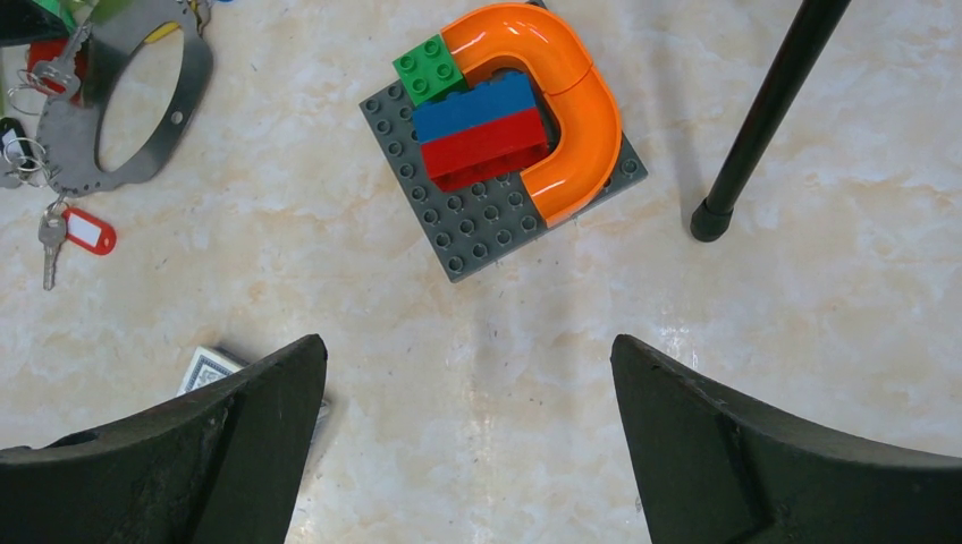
Q1. In the camera image, which way does the gripper travel when it goes straight from the metal key at (51, 235) over to the grey baseplate: right or left?
A1. right

Q2. If a spotlight sweeping sideways lit the red tag at (91, 232) first and then the orange round block at (509, 34), which way was it moving, right or left?
A2. right

Q3. Which side of the grey baseplate, right or left in the camera view, faces away from the red tag at (91, 232)?
A3. right

Q4. Is it untrue that the metal key at (51, 235) is not left of the orange round block at (509, 34)?
A4. yes

Q5. Measuring in pixels up from the bottom edge of the photo, is the grey baseplate at a lesser height than the orange round block at (509, 34)?
A5. yes

Q6. To crop the orange round block at (509, 34) out of the photo while keeping the metal key at (51, 235), which edge should you trim from: top or bottom?
A6. top

